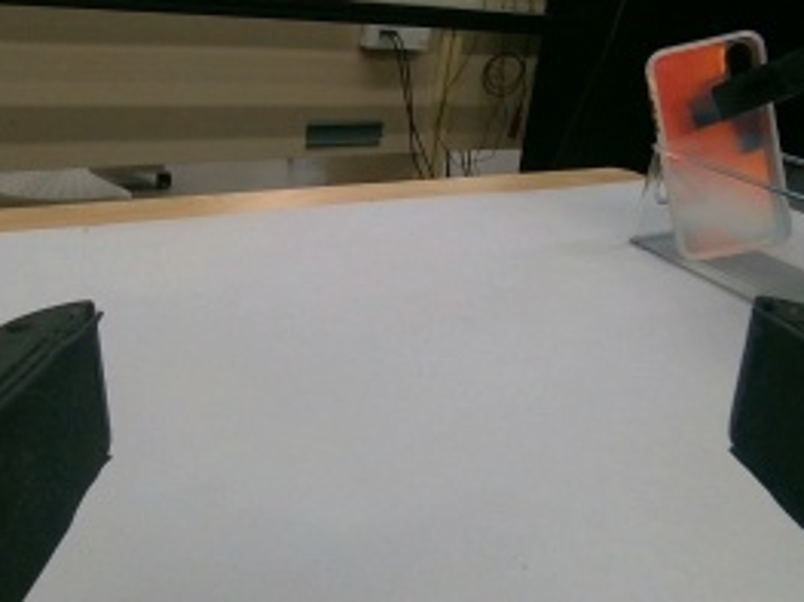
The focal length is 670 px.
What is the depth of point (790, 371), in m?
0.084
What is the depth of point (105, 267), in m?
0.369
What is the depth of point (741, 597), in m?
0.209
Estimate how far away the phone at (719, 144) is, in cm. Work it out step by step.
True size ≈ 14.0 cm
Edge pixels: (701, 40), (738, 251)
Size in the image = √((738 − 701)² + (251 − 40)²) = 214 px
Depth = focal length × true size / size in the image = 670 × 14.0 / 214 = 43.8 cm
